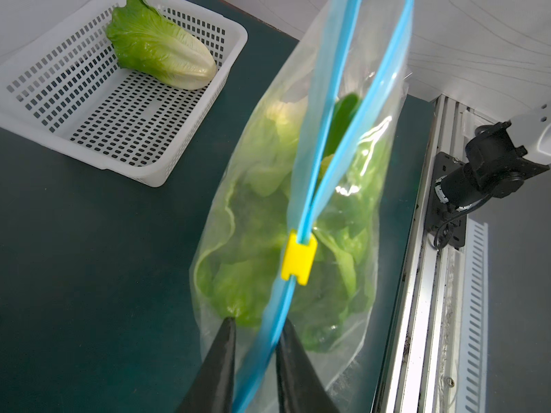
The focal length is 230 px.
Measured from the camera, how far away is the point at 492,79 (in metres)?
0.58

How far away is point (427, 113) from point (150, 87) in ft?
2.11

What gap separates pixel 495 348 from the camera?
0.38 metres

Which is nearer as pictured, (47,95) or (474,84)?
(47,95)

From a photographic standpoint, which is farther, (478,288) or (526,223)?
(526,223)

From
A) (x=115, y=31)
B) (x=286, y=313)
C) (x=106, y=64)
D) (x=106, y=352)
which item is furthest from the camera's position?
(x=106, y=64)

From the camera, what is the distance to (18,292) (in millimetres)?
271

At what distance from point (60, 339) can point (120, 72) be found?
437mm

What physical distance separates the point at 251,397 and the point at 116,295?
30.2 cm

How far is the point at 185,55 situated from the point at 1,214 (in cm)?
36.4

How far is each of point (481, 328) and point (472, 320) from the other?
0.01 m

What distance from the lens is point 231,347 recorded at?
3.04 inches

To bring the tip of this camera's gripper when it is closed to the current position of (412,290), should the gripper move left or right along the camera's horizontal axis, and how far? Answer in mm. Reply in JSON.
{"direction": "right", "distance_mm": 227}

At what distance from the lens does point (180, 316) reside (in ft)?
0.99

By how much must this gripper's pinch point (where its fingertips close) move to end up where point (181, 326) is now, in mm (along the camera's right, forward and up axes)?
(-117, 203, -99)

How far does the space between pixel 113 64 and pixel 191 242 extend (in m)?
0.37

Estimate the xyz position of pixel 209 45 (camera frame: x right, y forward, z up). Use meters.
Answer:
(-0.134, 0.450, 0.306)

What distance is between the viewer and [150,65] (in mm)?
394

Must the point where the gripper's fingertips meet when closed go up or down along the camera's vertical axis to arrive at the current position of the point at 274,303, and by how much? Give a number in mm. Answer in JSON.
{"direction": "up", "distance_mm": 17}

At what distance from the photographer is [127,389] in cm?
26.2

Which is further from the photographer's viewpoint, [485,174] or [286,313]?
[485,174]

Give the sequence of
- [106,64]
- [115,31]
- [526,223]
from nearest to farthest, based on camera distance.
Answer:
[115,31] → [106,64] → [526,223]

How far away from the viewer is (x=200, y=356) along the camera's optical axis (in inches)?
11.42

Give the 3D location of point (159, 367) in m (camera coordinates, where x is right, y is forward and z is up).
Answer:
(-0.142, 0.277, -0.184)

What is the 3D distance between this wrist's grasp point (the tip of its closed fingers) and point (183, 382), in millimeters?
258

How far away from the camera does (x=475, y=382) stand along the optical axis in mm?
356

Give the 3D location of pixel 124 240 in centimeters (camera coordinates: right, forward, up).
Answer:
(-22.1, 32.3, -4.7)
